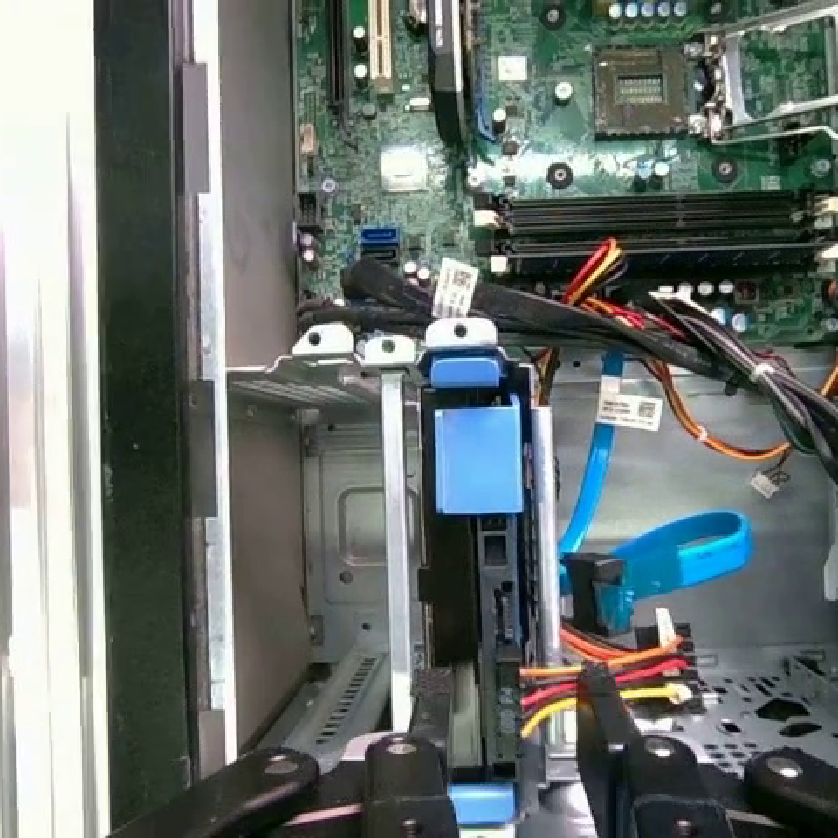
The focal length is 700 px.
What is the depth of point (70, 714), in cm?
32.7
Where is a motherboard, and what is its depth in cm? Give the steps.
Pixel: (498, 135)
Edge pixels: (297, 171), (833, 171)
Size in pixels = 833 - 297 = 536 px
Real size ~ 24.2 cm
Depth = focal length * real size / size in pixels = 700 * 24.2 / 536 = 31.6 cm
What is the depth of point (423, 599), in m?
0.174
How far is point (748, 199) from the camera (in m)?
0.306
